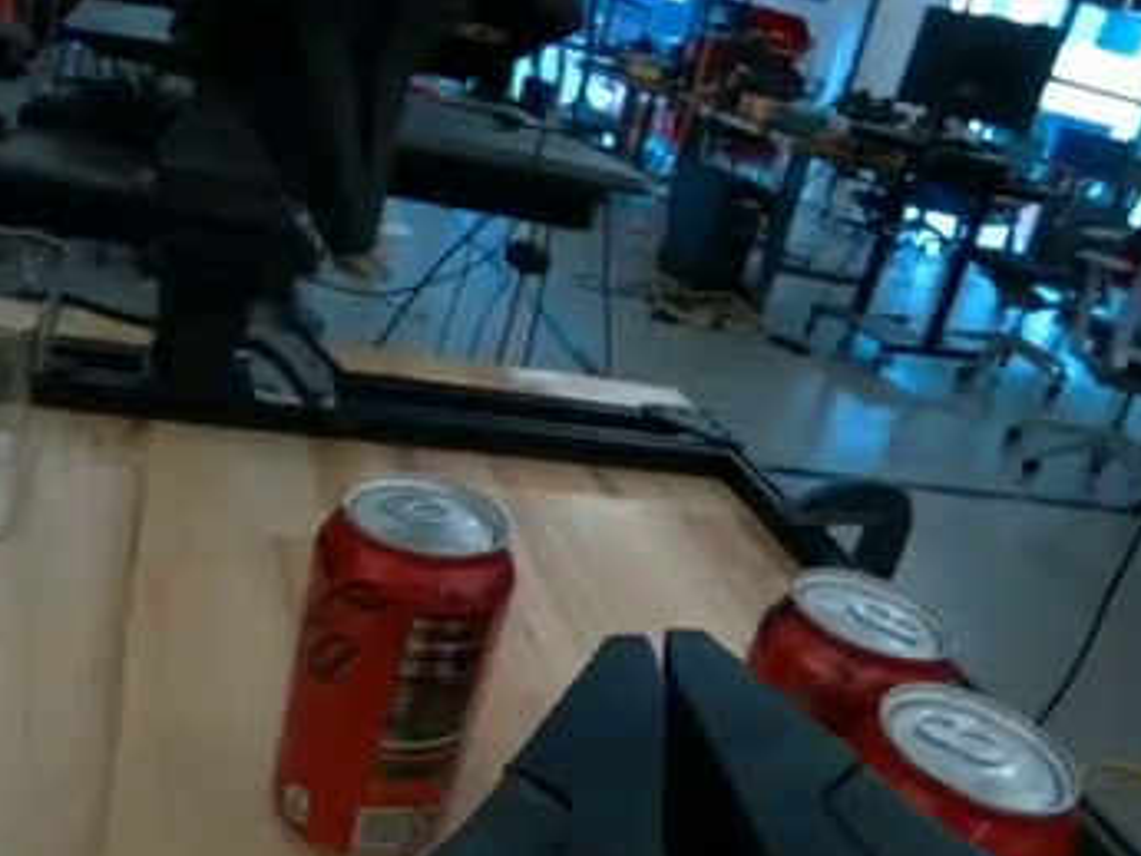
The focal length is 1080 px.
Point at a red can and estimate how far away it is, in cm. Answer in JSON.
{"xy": [411, 563], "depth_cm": 32.2}
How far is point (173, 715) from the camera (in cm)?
41.3
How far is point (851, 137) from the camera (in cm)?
447.0
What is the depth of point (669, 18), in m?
4.85
